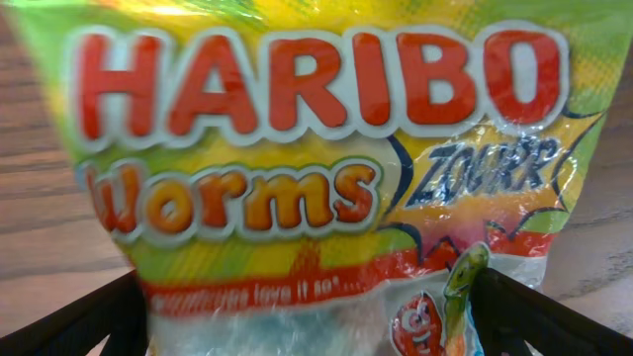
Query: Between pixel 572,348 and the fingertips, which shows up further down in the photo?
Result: Pixel 572,348.
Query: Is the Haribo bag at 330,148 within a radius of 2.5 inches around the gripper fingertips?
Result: Yep.
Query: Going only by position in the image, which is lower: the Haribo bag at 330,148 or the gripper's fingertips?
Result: The gripper's fingertips.
